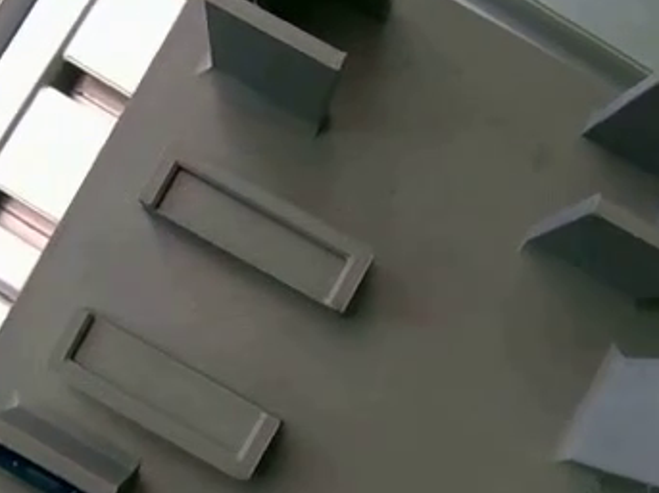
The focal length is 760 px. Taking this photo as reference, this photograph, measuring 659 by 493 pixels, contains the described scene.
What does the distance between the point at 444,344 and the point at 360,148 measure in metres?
0.055

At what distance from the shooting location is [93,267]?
0.193 metres

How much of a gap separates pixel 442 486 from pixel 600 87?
0.111m

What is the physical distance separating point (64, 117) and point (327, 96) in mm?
73

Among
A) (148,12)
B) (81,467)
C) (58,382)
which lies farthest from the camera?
(148,12)

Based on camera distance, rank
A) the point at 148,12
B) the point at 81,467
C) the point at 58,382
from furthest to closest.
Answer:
the point at 148,12
the point at 58,382
the point at 81,467

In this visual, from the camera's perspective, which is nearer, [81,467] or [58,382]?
[81,467]

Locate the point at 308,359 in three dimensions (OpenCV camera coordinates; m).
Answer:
(-0.006, 0.029, 0.195)

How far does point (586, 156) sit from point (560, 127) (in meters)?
0.010

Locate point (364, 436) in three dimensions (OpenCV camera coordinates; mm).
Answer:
(9, 49, 194)

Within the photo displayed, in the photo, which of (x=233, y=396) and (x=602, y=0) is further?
(x=602, y=0)

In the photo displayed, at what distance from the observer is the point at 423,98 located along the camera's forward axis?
20.8 cm

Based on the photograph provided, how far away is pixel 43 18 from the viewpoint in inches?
8.15

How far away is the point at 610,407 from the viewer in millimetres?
192

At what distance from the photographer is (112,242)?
0.637 feet

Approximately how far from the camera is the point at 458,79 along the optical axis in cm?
21.0

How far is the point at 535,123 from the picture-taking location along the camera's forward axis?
0.690 ft

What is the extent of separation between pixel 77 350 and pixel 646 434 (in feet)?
0.431

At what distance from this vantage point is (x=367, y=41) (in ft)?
0.686

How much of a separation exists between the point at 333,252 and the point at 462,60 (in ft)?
0.208

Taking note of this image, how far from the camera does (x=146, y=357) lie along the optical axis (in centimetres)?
18.2

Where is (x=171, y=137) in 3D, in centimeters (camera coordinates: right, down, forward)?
(-4.1, -2.8, 20.0)
